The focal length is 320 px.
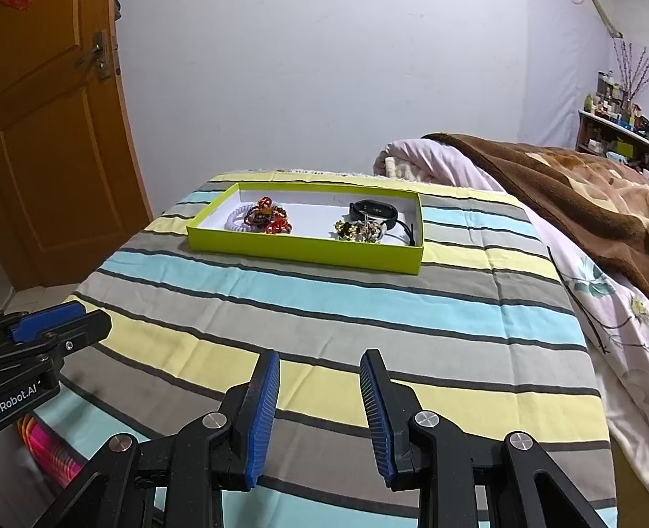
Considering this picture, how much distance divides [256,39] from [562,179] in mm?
1234

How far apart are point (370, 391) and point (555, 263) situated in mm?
479

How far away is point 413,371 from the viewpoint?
0.750 ft

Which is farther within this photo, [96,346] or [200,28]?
[200,28]

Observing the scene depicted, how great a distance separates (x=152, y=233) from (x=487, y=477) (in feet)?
1.573

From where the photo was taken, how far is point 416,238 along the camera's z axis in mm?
363

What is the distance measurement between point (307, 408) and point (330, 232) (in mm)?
237

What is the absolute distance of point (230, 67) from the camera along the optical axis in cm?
112.5

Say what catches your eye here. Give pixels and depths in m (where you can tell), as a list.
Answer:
- wooden door (51, 113)
- wristband (374, 212)
- tray (303, 248): 0.338 m
- coiled bracelet (238, 218)
- red beads (270, 217): 0.394 m

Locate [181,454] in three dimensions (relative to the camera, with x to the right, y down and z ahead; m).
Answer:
(-0.035, 0.046, 0.061)

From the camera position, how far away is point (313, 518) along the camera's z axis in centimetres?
13.9

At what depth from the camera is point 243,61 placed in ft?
3.683

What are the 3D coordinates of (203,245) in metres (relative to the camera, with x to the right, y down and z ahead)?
(-0.148, -0.024, 0.370)

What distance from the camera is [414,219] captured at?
0.422 meters

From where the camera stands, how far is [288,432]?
0.624 feet

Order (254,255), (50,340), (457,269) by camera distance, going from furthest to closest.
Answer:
(254,255) → (457,269) → (50,340)

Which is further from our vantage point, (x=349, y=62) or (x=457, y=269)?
(x=349, y=62)

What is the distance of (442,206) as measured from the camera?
45.9cm
